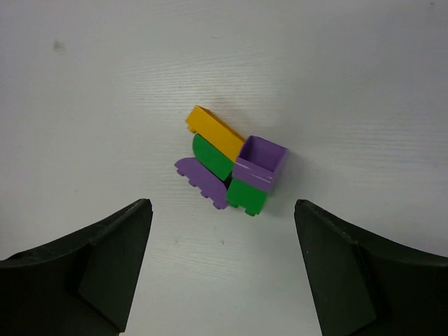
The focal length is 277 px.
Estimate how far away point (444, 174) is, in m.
0.22
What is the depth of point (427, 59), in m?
0.22
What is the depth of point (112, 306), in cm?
10.2
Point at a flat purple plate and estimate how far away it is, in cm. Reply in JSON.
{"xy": [202, 181], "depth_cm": 25.0}
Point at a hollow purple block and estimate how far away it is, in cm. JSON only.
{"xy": [259, 161], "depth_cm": 20.6}
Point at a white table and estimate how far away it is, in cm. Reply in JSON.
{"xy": [84, 84], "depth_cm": 32.2}
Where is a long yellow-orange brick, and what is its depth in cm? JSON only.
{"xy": [214, 132], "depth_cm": 24.3}
